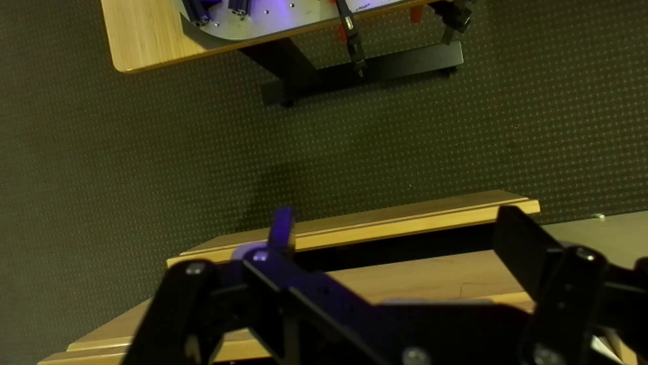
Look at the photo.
1. How far is the table at (142, 35) away from the spot at pixel (434, 66)? (in m)
0.90 m
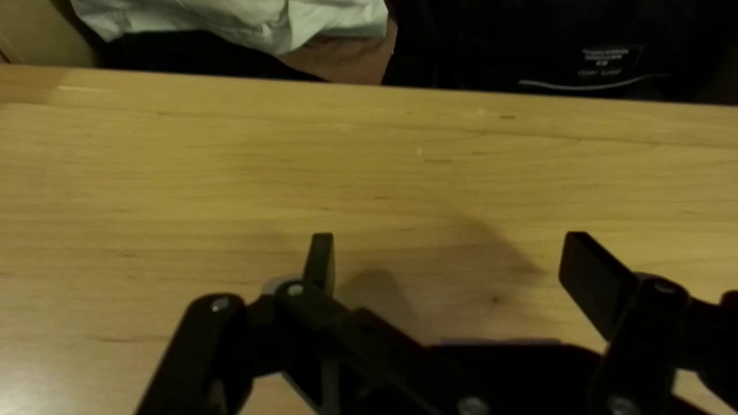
2. How far is the spot at pixel (654, 124) away from the top drawer at (403, 173)? (in m)
0.15 m
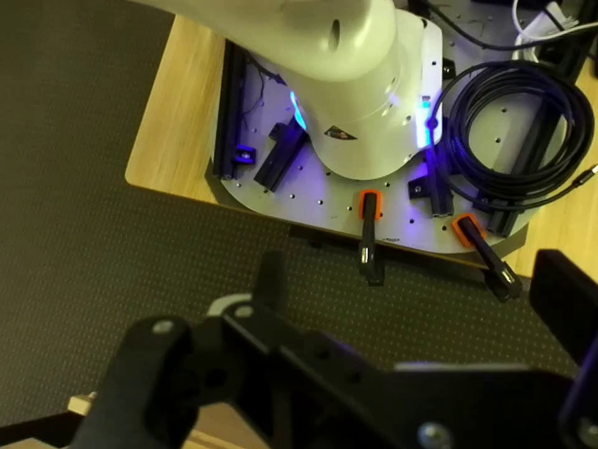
3. How far is the spot at pixel (475, 272) away from the spot at pixel (116, 207)? (in m)
1.21 m
